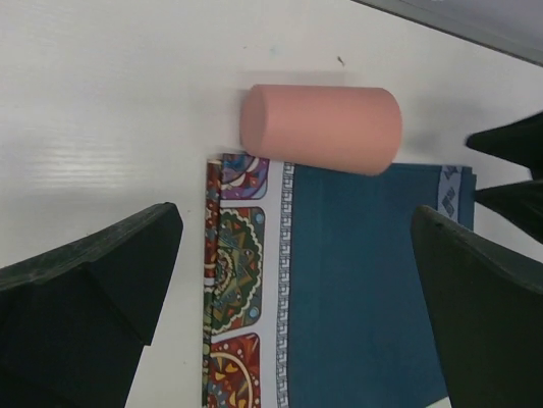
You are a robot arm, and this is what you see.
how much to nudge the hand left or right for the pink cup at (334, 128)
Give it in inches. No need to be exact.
1 right

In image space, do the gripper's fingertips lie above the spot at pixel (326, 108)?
no

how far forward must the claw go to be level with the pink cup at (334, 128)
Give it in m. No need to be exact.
0.15

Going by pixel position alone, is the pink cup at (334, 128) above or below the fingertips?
above

